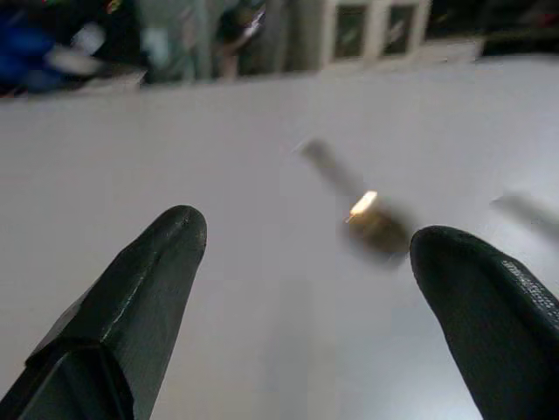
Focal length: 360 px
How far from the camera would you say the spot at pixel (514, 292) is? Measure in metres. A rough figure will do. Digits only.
0.07
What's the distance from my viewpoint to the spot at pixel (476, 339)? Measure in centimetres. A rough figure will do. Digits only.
8
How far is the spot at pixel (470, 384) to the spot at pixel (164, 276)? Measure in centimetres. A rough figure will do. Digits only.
7
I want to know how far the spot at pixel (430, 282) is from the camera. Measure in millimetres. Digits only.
96
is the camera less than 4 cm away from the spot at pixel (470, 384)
No.
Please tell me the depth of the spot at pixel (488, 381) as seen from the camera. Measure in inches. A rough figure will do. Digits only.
3
